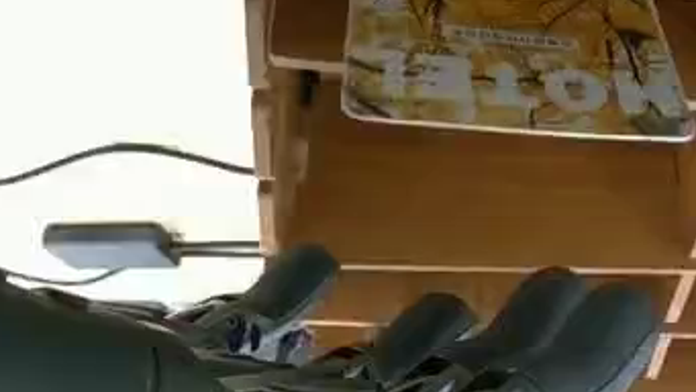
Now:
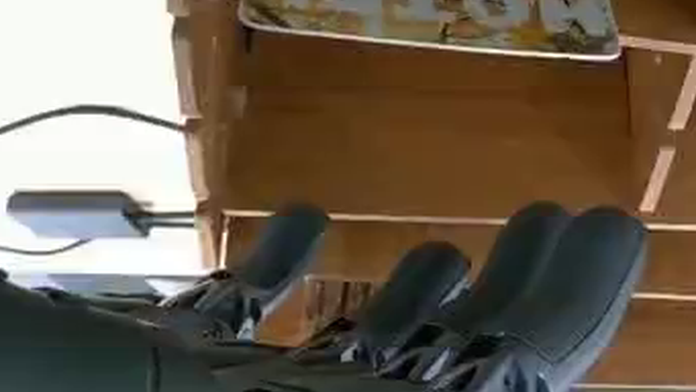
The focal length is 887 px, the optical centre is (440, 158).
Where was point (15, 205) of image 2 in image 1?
[50, 238]
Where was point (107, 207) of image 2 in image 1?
[140, 238]
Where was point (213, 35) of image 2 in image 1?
[282, 97]
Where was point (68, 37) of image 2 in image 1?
[114, 81]
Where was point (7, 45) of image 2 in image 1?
[54, 90]
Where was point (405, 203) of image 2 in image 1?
[467, 254]
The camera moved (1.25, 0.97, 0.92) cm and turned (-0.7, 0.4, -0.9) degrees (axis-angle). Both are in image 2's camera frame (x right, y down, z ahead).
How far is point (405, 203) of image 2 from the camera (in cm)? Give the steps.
In image 1: (467, 254)
Lens distortion: small
Without the rotation = (467, 254) rotated by (0.7, -0.4, 0.9) degrees = (459, 243)
Shift in x = 459 - 405 = 54 px
Pixels from centre = 459 - 440 = 19 px
Depth = (focal length * move right - pixels from centre * move ahead) / shift = (887 * 1.25 - 19 * 0.92) / 54 = (1108.75 - 17.48) / 54 = 1091.27 / 54 = 20.2 cm
